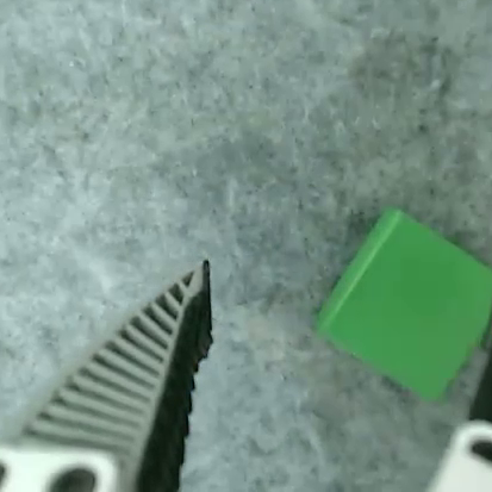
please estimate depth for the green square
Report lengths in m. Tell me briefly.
Depth: 0.121 m.
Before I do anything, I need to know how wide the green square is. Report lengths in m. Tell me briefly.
0.034 m wide.
